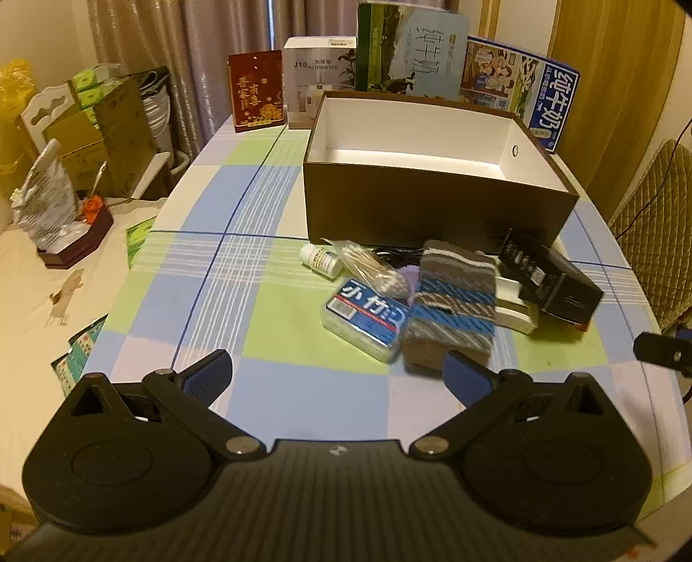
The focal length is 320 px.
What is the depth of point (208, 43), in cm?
113.8
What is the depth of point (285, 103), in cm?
58.5
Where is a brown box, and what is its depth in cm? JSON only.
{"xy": [397, 170], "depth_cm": 31.5}
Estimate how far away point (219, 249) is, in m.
0.401
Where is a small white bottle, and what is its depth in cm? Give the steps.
Position in the image: (320, 260)
Endpoints: (300, 249), (340, 270)
Span in the image = √((340 - 300)² + (270 - 249)²) = 45 px
True span ≈ 5.2 cm
Depth = focal length × true span / span in the image = 320 × 5.2 / 45 = 37.0 cm
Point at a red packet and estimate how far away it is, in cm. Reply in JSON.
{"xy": [253, 73], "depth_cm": 51.7}
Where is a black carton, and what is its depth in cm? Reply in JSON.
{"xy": [553, 283], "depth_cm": 26.0}
